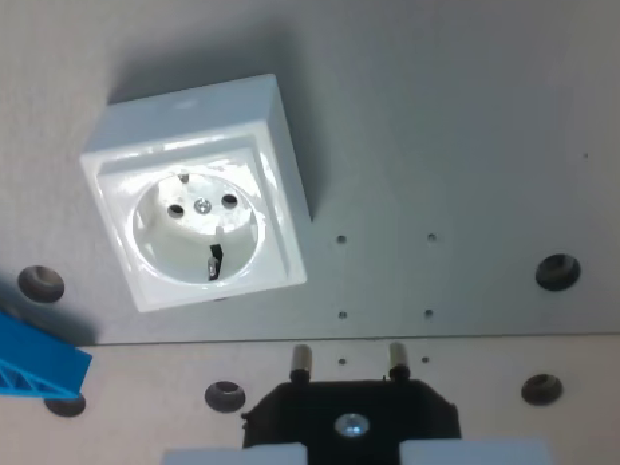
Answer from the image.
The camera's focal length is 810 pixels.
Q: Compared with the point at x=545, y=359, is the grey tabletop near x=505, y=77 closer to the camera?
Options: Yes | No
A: Yes
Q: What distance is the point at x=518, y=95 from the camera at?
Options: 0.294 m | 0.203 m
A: 0.294 m
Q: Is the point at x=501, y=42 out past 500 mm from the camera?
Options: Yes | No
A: No
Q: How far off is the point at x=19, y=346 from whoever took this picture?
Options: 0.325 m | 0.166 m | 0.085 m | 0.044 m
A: 0.325 m
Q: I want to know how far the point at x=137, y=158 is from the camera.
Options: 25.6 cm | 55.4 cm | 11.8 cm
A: 25.6 cm
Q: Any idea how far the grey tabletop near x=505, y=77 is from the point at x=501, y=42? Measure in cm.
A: 1.3 cm
